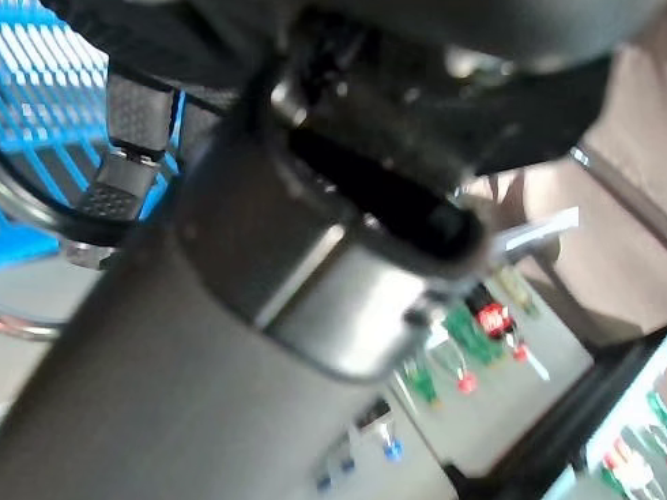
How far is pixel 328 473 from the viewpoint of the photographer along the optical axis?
775 millimetres

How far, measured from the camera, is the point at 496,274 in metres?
1.406

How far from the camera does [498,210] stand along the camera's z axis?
1755 millimetres

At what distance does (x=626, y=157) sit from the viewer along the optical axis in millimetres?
1465

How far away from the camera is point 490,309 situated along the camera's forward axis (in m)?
0.952

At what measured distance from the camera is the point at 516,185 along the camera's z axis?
5.581 feet

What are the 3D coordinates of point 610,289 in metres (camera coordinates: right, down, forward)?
(0.994, 0.146, 1.579)

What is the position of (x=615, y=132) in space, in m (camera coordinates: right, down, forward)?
(0.938, -0.390, 1.474)

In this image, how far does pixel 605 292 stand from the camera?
1594 millimetres

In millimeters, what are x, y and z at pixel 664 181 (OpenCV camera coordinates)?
(1055, -216, 1415)

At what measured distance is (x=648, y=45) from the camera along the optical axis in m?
1.380

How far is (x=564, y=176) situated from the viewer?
63.35 inches
